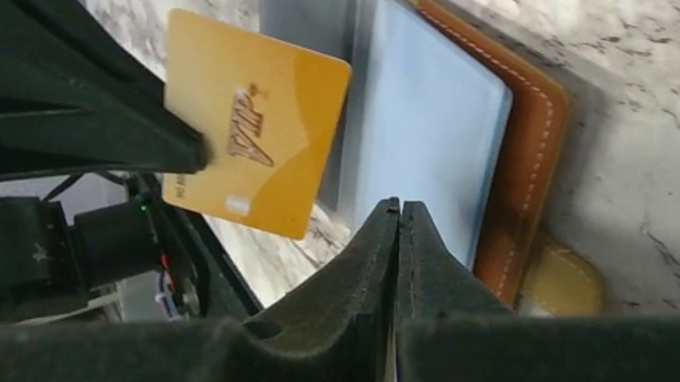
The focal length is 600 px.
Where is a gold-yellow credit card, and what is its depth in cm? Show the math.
Location: (255, 123)
Endpoints: (167, 105), (328, 152)
Apparent size = sqrt((328 - 167)^2 + (152 - 105)^2) = 168 px
Real size ≈ 5.3 cm
Distance = focal length * real size / apparent size = 600 * 5.3 / 168 = 18.9 cm
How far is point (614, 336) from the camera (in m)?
0.03
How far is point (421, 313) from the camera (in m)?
0.08
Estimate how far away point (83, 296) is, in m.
0.46
